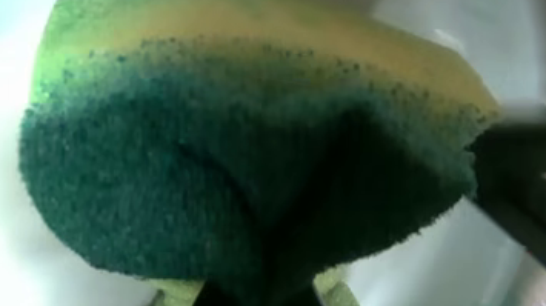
### what is distance of point (539, 162) to the camera
In cm, please. Answer in a sentence.
Point (539, 162) sits 10.9 cm from the camera.

### If you measured straight from point (239, 199) to point (429, 251) with a ruler, what would you get? In cm, please. Answer in a sentence.
Point (429, 251) lies at a distance from point (239, 199) of about 9.6 cm.

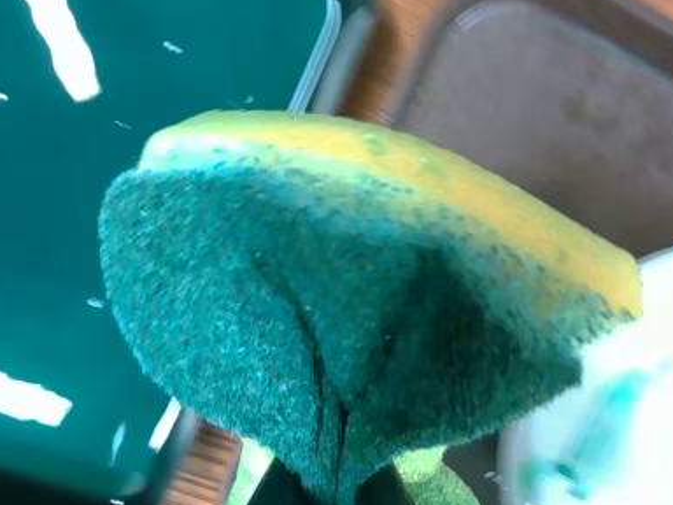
### what is distance of point (319, 13) to the camera
In cm, please. Answer in a sentence.
Point (319, 13) sits 22.7 cm from the camera.

### If you measured straight from point (319, 13) to point (155, 281) with a ruler, what would you get? In cm, please. Answer in a sentence.
Point (155, 281) lies at a distance from point (319, 13) of about 17.8 cm.

